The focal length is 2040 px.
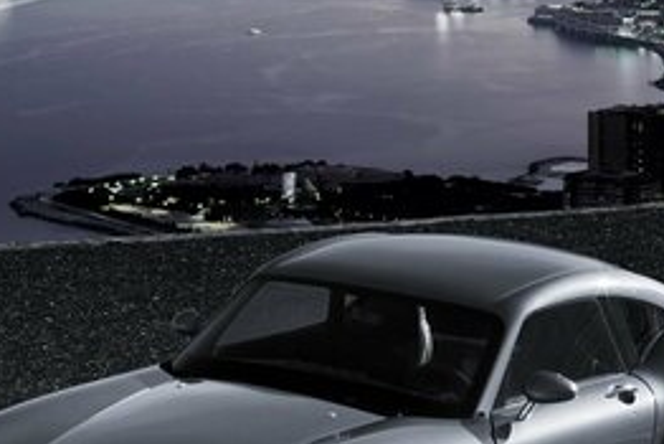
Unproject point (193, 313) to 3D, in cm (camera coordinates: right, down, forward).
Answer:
(-53, 35, 784)

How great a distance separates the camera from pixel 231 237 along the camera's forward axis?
17.6 m

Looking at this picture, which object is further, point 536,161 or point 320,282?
point 536,161

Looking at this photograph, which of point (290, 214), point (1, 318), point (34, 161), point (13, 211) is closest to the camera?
point (1, 318)

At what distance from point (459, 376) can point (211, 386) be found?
0.86 metres

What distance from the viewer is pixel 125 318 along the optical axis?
14.6 metres

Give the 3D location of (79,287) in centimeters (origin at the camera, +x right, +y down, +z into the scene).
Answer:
(-194, 51, 1568)

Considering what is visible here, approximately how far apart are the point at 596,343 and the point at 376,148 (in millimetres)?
64393

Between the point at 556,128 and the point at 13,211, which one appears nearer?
the point at 13,211

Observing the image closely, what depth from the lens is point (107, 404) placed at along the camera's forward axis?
704cm

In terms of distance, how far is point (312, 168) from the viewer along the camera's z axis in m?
56.6

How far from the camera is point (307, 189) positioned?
4108cm

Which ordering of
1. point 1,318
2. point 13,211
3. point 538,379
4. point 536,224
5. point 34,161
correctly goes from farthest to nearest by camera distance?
point 34,161
point 13,211
point 536,224
point 1,318
point 538,379

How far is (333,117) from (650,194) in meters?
53.3

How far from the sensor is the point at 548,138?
234ft

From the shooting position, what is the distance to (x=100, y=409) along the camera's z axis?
6.97m

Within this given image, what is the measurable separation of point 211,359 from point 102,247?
987 cm

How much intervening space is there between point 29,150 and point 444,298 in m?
68.6

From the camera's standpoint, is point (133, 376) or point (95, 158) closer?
point (133, 376)

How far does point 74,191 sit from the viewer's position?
61.1 meters

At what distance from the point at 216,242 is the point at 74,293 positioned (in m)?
2.27

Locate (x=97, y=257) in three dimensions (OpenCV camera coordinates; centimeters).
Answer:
(-192, 29, 1673)

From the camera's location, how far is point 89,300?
49.9 ft
